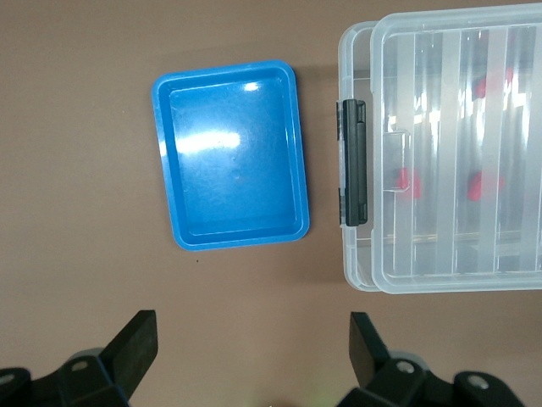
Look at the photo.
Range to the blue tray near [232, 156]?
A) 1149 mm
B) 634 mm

B) 634 mm

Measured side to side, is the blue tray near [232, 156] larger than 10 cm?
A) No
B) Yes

B) Yes

